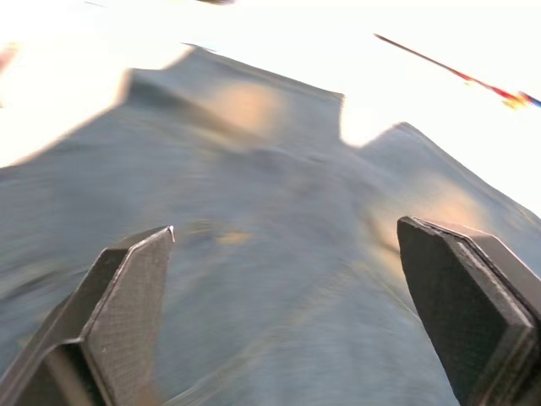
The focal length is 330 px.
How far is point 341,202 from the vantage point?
0.937ft

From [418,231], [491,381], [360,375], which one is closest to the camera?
[491,381]

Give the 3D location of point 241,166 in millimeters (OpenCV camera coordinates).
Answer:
(-26, -30, 299)

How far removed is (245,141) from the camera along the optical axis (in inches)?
12.61

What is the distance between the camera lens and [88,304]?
0.206 ft

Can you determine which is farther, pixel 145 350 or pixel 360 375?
pixel 360 375

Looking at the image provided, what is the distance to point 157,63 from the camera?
15.48 inches

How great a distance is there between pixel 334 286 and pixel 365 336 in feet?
0.126

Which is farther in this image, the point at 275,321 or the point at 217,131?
the point at 217,131

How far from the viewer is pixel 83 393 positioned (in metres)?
0.061

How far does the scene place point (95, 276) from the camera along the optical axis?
69 millimetres

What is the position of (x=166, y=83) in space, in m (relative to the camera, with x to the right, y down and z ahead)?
(-0.116, -0.131, 0.370)

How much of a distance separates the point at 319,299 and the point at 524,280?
0.173m

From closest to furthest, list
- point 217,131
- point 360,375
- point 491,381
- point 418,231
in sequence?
1. point 491,381
2. point 418,231
3. point 360,375
4. point 217,131

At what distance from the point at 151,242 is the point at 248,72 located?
1.169 feet

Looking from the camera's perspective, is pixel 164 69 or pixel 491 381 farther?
pixel 164 69

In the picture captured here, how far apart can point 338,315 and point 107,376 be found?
0.588 ft

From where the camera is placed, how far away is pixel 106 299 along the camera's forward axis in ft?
0.209

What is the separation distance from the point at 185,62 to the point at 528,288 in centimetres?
41.7

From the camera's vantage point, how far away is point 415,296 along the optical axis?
0.297 feet

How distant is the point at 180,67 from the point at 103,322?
38.7cm

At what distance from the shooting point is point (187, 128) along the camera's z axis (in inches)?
12.85

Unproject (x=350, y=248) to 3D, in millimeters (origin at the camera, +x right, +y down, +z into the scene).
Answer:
(63, 38, 257)
